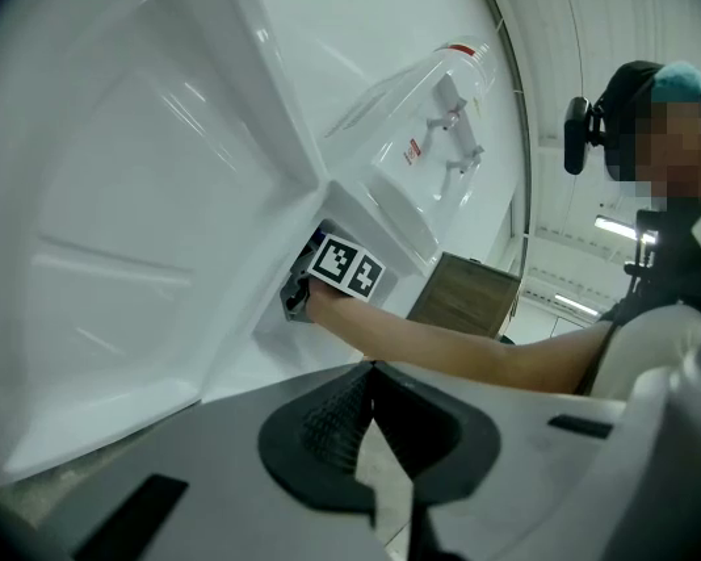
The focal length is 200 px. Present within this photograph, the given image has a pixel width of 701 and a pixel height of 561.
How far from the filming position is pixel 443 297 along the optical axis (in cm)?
104.5

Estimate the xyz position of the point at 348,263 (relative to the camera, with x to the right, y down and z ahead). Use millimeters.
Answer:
(-3, -22, 257)

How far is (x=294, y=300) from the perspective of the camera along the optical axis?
1.030 ft

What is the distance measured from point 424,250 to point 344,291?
19.0cm

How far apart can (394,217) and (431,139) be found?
21.7 centimetres

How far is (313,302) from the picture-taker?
0.279 m

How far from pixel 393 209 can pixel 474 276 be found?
929mm

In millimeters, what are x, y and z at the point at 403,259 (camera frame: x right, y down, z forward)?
(99, -39, 360)

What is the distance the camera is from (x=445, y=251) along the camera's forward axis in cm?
114.3

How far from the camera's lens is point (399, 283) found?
17.19 inches

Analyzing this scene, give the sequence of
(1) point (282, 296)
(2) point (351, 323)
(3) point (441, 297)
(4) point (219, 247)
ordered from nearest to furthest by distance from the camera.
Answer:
(4) point (219, 247) → (2) point (351, 323) → (1) point (282, 296) → (3) point (441, 297)

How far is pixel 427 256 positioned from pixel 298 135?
0.313m

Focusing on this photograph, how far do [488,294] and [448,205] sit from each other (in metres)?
0.716

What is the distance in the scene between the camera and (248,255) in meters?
0.208

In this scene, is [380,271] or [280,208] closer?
[280,208]

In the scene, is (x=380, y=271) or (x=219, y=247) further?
(x=380, y=271)

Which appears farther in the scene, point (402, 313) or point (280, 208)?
point (402, 313)

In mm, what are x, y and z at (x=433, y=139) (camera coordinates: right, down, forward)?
(169, -290, 329)

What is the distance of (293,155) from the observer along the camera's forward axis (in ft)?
0.534

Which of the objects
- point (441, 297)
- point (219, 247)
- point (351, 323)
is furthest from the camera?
point (441, 297)

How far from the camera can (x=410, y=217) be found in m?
0.284

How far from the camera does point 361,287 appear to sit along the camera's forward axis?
0.272 metres

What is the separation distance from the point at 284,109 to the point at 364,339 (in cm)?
23.9
